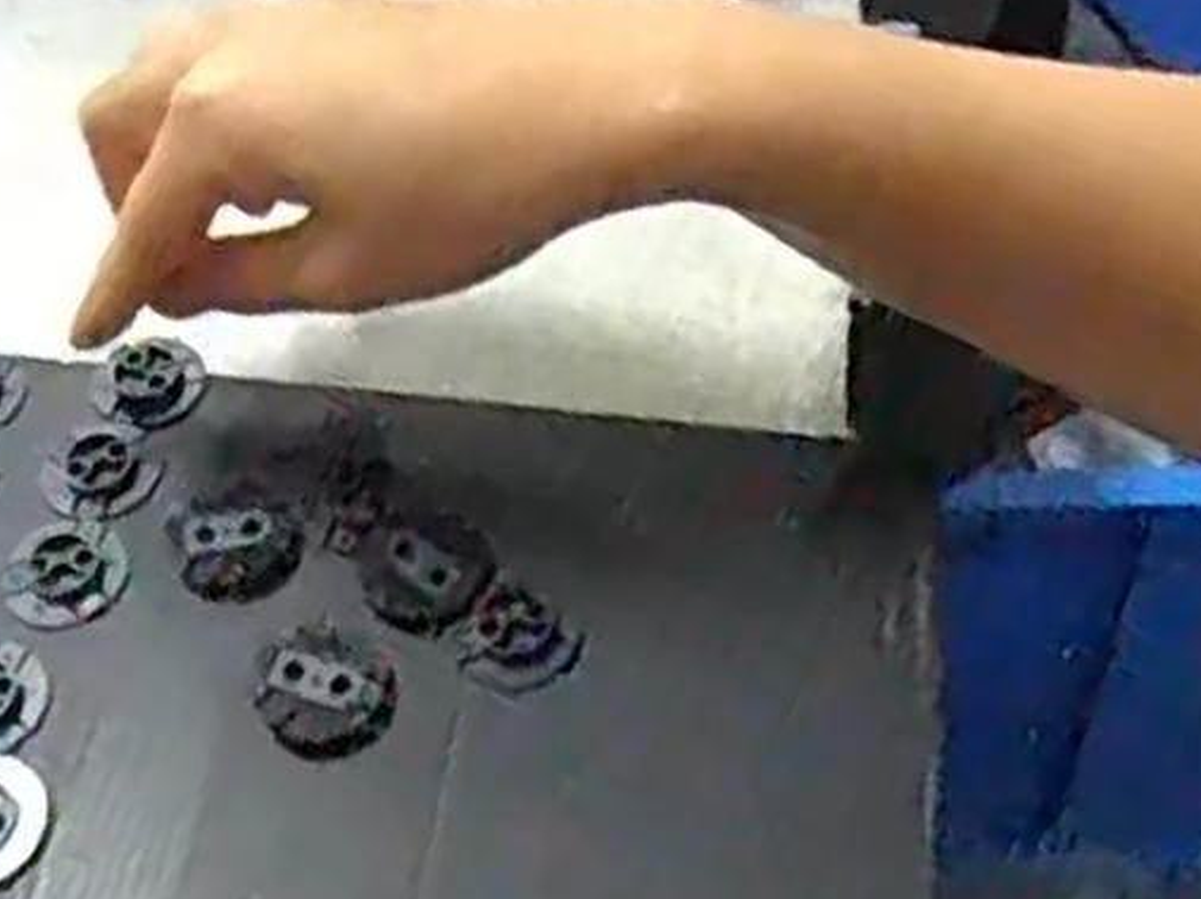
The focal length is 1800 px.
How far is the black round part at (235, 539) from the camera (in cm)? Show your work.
Endpoints: (168, 538), (305, 538)
Actual span ≈ 3.1 cm
Span in the image = 305 - 168 = 137 px
Distance from the camera = focal length · actual span / span in the image = 1800 · 3.1 / 137 = 40.7 cm
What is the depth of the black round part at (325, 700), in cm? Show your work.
Endpoints: (254, 695), (398, 695)
Actual span ≈ 3.0 cm
Span in the image = 398 - 254 = 144 px
Distance from the camera = focal length · actual span / span in the image = 1800 · 3.0 / 144 = 37.5 cm
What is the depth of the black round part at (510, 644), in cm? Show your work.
Endpoints: (479, 598), (566, 676)
Actual span ≈ 2.5 cm
Span in the image = √((566 - 479)² + (676 - 598)²) = 117 px
Distance from the camera = focal length · actual span / span in the image = 1800 · 2.5 / 117 = 38.5 cm
